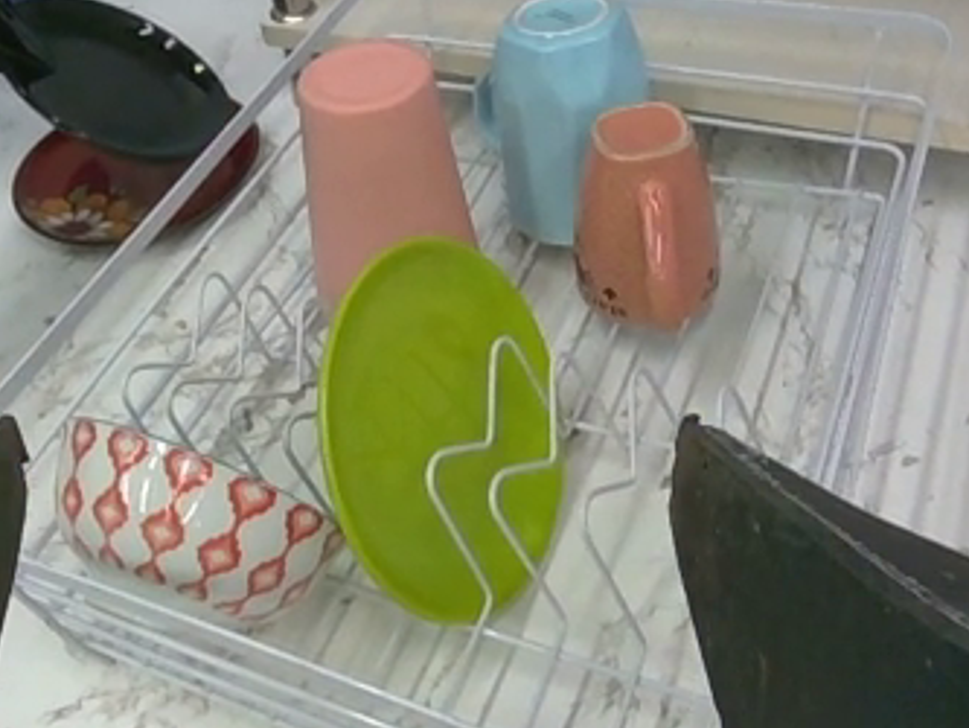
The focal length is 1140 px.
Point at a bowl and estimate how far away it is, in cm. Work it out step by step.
Position in the image: (199, 528)
Opposite edges: (60, 471), (315, 579)
Span in pixels = √((315 - 60)² + (579 - 471)²) = 277 px
True span ≈ 9.8 cm
Distance from the camera = focal length × true span / span in pixels = 1140 × 9.8 / 277 = 40.3 cm
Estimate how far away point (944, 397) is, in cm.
50.9
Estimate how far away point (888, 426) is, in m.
0.502
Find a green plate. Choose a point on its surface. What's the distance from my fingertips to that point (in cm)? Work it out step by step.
Where the fingertips would meet: pixel (343, 456), depth ≈ 14.9 cm
Green plate: pixel (417, 324), depth ≈ 44.4 cm
Forward = object depth - fingertip depth = 44.4 - 14.9 = 29.5 cm
Right of the fingertips ≈ 2.5 cm
Down from the fingertips ≈ -1.0 cm
Distance = √(forward² + right² + down²) = √(29.5² + 2.5² + (-1.0)²) = 29.6 cm
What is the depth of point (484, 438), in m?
0.456
